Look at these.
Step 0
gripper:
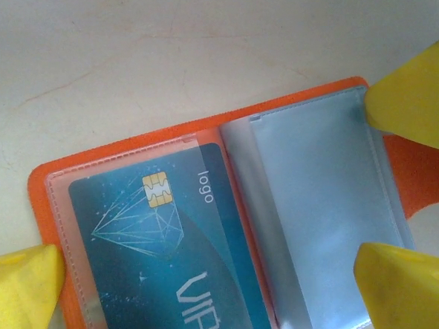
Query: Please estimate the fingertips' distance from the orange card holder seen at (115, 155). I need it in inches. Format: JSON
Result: {"value_in": 1.9}
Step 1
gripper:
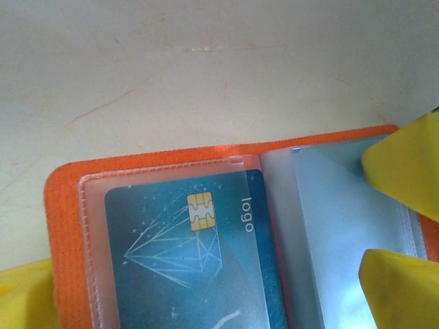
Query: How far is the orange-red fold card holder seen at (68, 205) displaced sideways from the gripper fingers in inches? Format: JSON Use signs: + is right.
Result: {"right_in": -1.5}
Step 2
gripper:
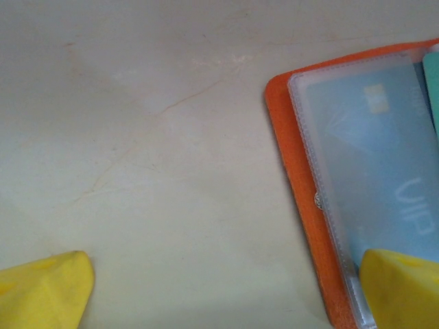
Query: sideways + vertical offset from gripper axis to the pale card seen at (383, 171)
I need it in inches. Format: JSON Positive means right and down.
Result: {"right_in": 2.4, "down_in": -1.0}
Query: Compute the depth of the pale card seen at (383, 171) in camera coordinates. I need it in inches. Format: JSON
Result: {"value_in": 4.0}
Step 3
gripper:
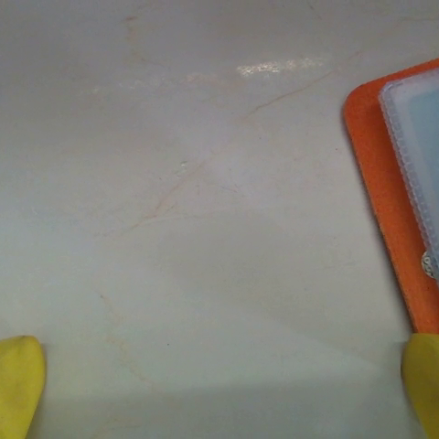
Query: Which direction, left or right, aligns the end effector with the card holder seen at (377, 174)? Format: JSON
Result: {"value": "right"}
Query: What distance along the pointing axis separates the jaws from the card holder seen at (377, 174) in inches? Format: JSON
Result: {"value_in": 0.9}
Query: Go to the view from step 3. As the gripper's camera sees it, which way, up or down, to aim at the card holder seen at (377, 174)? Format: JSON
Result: {"value": "up"}
